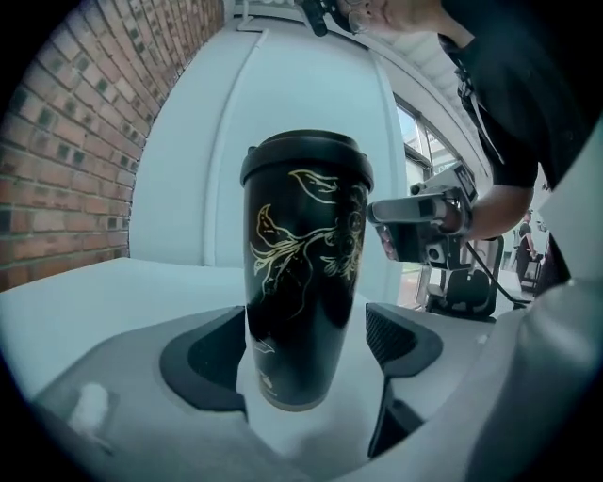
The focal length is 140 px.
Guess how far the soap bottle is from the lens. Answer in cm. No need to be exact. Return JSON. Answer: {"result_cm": null}
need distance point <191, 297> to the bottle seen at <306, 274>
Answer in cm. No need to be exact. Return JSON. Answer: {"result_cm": 30}
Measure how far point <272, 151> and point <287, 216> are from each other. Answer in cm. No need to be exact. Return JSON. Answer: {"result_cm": 4}
